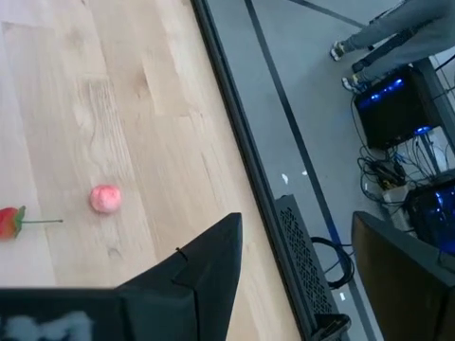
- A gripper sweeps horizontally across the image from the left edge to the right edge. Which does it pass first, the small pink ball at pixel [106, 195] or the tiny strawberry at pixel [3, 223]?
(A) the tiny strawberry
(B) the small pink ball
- A
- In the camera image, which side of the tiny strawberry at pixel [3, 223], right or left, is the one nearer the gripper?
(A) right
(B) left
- A
